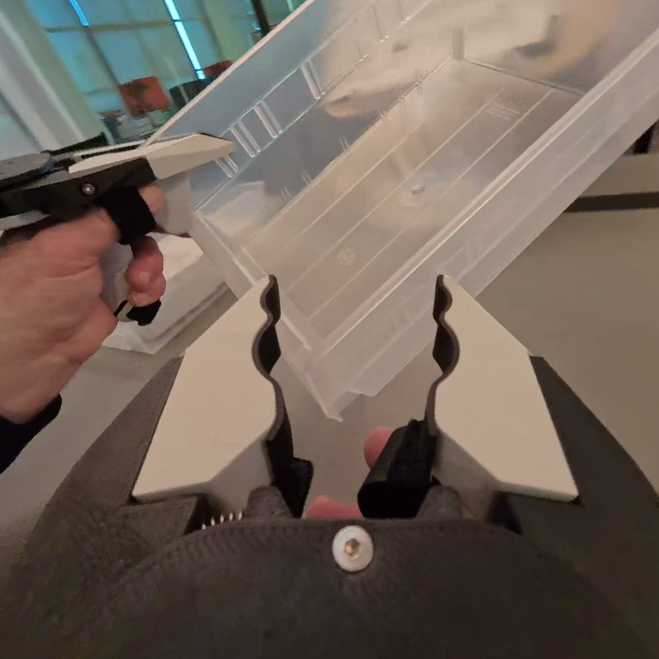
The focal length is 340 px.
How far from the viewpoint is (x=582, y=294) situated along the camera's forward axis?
0.283m

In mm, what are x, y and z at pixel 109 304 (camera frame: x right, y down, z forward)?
(-160, -21, 267)

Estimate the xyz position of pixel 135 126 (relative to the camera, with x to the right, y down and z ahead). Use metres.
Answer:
(-2.582, -2.766, 4.722)

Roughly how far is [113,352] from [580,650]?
1.689ft

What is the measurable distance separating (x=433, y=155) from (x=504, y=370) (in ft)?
0.757

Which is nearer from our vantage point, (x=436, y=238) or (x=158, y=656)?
(x=158, y=656)

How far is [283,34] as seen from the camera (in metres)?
0.231

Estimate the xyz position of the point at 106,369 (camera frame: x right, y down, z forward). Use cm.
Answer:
(-25.8, 4.4, 43.2)

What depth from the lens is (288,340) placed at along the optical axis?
18.2 cm

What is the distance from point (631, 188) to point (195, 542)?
21.93 inches

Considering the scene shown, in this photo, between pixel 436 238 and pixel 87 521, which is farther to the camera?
pixel 436 238

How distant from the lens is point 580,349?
0.244 meters

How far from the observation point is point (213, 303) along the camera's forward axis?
48.2 cm

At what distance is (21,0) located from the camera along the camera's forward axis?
3.708 meters

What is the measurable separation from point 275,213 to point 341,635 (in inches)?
11.33

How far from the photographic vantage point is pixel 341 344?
0.515 feet

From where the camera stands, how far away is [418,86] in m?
0.282

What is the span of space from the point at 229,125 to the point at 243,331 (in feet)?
0.709

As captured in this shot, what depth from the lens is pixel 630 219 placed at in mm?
342

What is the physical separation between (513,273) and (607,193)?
0.208 metres
